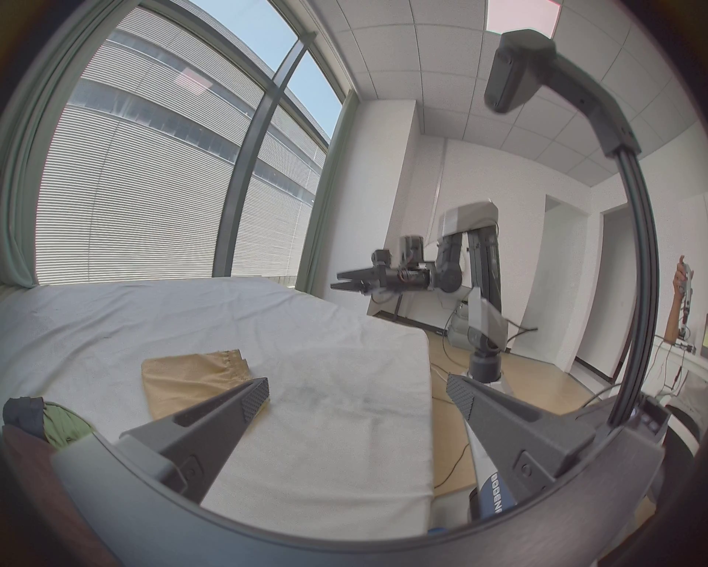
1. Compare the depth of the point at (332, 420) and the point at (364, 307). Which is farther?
the point at (364, 307)
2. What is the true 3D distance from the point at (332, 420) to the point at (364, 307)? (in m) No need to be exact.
1.8 metres
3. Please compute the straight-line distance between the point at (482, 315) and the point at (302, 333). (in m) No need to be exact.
0.6 metres
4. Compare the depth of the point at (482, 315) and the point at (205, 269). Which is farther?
the point at (205, 269)
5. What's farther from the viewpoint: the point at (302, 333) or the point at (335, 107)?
the point at (335, 107)
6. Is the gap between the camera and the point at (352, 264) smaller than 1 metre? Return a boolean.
false
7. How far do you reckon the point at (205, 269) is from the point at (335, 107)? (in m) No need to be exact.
2.5 metres
